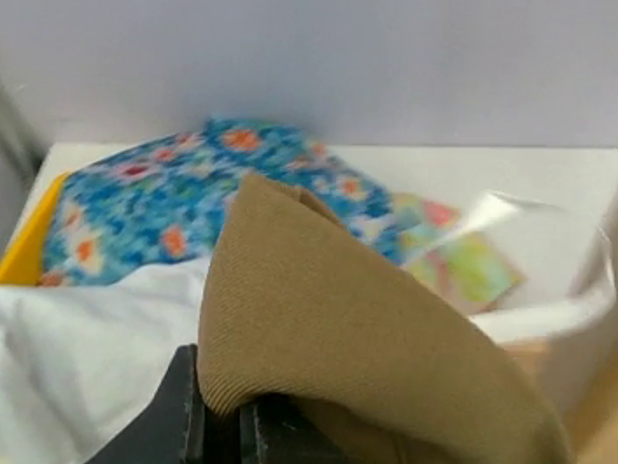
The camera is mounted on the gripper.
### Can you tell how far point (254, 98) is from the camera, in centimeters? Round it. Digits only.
69

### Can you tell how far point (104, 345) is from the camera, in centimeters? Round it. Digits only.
41

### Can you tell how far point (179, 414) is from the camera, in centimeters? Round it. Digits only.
10

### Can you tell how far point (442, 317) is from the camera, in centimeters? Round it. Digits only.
13

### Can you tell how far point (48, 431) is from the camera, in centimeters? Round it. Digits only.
38

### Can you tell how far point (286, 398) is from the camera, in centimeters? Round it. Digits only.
11

